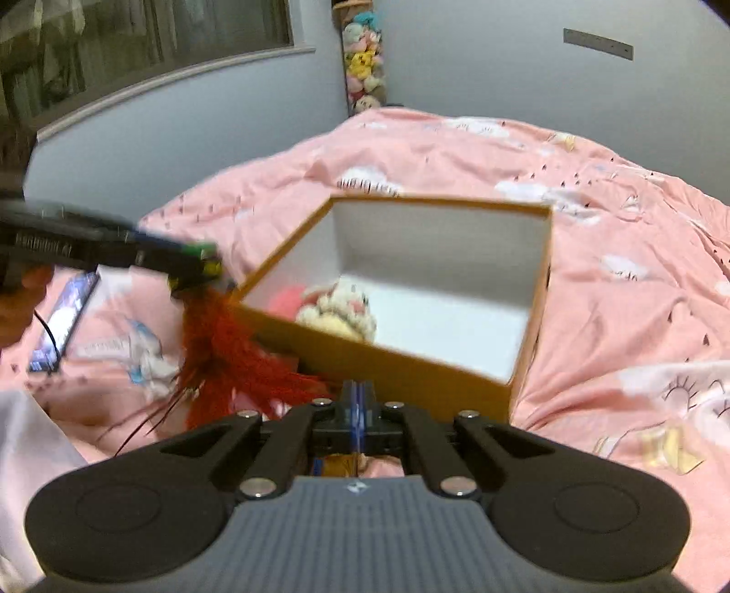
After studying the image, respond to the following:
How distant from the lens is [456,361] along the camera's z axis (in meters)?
0.36

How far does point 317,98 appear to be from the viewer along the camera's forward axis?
6.356 feet

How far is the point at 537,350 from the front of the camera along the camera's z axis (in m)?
0.34

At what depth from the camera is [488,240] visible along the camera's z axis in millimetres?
391

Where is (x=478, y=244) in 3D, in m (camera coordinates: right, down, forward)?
(0.149, -0.078, 0.404)

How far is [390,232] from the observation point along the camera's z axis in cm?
47.0

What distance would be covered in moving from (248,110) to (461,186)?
1.49 m

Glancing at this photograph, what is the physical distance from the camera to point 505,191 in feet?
2.08

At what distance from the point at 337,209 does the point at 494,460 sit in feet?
1.51

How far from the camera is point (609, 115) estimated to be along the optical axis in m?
1.37

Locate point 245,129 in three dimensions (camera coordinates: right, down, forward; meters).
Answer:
(-0.618, -0.971, 1.623)

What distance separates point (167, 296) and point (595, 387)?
483 millimetres

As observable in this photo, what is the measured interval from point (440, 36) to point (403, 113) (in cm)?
111.1

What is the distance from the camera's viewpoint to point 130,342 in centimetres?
33.7

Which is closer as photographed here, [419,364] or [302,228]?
[419,364]

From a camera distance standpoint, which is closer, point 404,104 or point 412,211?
point 412,211

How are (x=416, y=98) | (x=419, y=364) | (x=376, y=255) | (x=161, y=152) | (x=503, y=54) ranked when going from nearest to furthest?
(x=419, y=364) < (x=376, y=255) < (x=161, y=152) < (x=503, y=54) < (x=416, y=98)
